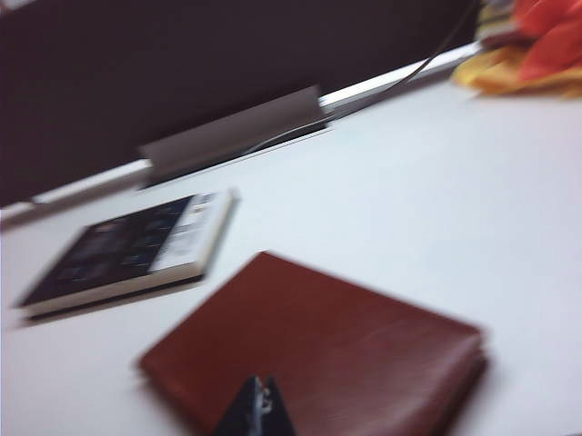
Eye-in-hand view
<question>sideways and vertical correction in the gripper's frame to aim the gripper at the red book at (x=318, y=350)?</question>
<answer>21 mm to the right, then 132 mm down</answer>
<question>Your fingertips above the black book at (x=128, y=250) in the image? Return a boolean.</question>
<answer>False</answer>
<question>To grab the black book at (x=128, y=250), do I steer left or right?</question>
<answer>Left</answer>
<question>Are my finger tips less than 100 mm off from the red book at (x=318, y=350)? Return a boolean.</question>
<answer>False</answer>
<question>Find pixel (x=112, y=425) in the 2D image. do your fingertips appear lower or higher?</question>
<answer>Higher</answer>
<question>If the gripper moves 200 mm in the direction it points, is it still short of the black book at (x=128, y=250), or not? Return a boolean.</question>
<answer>True</answer>
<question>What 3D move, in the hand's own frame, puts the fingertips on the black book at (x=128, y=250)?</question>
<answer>201 mm to the left, then 215 mm down, then 340 mm forward</answer>
